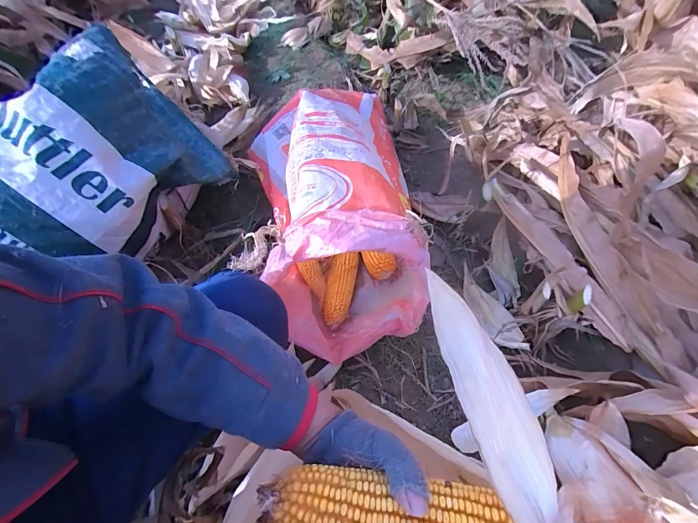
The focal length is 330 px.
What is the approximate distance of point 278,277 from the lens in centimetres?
53.2

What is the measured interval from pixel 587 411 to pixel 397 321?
355mm

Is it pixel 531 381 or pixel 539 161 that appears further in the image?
pixel 539 161

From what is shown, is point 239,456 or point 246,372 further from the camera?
point 239,456

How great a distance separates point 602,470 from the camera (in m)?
0.508

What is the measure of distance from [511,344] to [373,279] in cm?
32.6

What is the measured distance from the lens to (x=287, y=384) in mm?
289

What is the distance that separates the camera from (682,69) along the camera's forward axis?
707 mm

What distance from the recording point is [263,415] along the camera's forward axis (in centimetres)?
27.7

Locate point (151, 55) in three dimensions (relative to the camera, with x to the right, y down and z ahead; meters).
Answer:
(-0.802, -0.837, 1.355)

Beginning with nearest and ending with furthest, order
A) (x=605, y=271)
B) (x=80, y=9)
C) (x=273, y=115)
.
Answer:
(x=605, y=271), (x=273, y=115), (x=80, y=9)

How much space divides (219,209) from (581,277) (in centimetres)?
94.8

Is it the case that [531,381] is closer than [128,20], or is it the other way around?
[531,381]

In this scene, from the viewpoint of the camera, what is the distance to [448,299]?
235 mm

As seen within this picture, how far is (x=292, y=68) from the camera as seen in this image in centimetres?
149.0

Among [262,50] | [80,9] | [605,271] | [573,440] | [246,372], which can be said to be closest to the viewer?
[246,372]

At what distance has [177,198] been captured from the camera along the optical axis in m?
0.832

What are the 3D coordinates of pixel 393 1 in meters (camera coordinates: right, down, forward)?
(0.128, -0.743, 0.950)

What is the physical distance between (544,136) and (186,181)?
0.917m

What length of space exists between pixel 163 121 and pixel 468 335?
832 mm

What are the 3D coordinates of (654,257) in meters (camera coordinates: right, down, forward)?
(0.490, -0.006, 0.533)

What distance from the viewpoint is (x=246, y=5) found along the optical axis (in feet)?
6.461

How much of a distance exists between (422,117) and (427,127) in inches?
1.59
